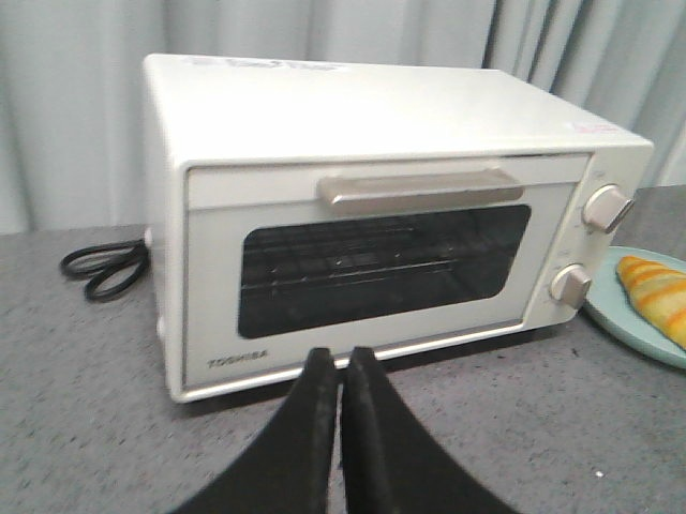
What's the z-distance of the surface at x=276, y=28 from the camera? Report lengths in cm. Somewhere near 54.6 centimeters.
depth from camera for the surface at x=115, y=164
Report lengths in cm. Estimated at 53.7 centimeters.
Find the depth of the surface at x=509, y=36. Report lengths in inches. Roughly 25.9 inches from the viewpoint.
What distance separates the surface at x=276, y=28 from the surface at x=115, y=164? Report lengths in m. It's about 0.214 meters.
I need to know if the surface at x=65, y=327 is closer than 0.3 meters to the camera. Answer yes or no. No
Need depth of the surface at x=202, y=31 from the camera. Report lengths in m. The camera is 0.535 meters from the surface at x=202, y=31.
